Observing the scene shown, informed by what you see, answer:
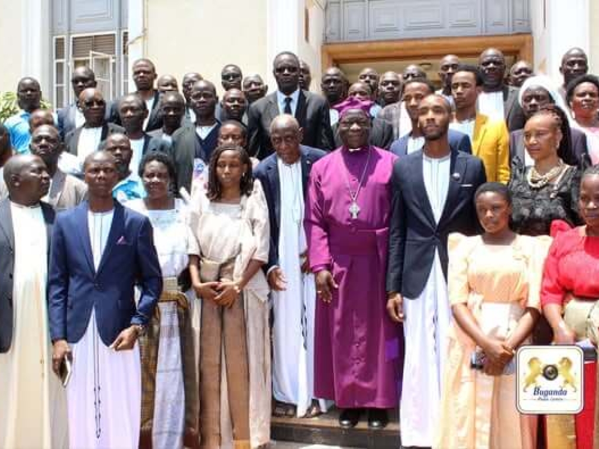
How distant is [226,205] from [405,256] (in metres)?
1.20

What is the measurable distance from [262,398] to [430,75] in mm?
12051

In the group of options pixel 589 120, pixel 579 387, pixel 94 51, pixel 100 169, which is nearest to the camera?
pixel 579 387

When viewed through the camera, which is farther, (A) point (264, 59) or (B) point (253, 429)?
(A) point (264, 59)

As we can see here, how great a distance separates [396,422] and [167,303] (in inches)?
67.3

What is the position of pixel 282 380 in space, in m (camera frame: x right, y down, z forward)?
(-0.12, 1.10, 5.16)

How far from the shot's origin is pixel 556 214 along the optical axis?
4.21 meters

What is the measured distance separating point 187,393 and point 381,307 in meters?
1.36

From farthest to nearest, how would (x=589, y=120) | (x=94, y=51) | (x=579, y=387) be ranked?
(x=94, y=51) → (x=589, y=120) → (x=579, y=387)

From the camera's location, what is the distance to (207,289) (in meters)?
4.59

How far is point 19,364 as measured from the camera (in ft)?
14.2

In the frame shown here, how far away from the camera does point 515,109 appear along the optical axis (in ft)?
19.7

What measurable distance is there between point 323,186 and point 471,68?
1623 millimetres

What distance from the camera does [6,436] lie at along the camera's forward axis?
4343 millimetres

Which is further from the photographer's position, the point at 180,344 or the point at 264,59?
the point at 264,59

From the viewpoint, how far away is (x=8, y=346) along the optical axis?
4331 millimetres

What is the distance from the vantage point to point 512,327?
3.92 m

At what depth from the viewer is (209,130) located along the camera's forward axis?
21.1 feet

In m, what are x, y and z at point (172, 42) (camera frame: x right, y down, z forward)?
(-2.27, -3.25, 13.15)

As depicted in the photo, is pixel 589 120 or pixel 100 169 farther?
pixel 589 120

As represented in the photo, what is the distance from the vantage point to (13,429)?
4.32 metres

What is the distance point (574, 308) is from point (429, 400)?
1215 millimetres

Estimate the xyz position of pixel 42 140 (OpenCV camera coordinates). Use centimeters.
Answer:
(-187, -61, 535)
